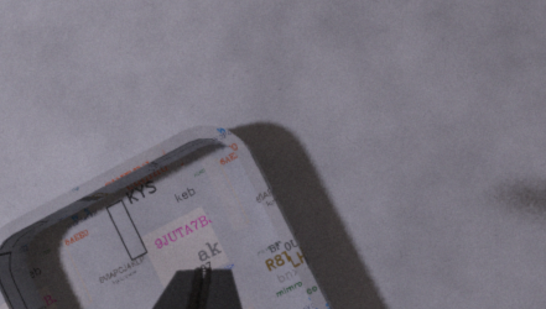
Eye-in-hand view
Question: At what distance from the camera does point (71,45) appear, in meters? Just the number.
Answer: 0.320

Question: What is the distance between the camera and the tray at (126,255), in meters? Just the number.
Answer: 0.301

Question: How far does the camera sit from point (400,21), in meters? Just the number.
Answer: 0.306

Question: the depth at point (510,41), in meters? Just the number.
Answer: 0.300

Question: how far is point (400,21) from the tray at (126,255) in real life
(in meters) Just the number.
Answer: 0.247

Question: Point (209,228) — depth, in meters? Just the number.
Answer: 0.299

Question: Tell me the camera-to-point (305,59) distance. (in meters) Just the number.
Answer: 0.308

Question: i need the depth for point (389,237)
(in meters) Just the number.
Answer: 0.294

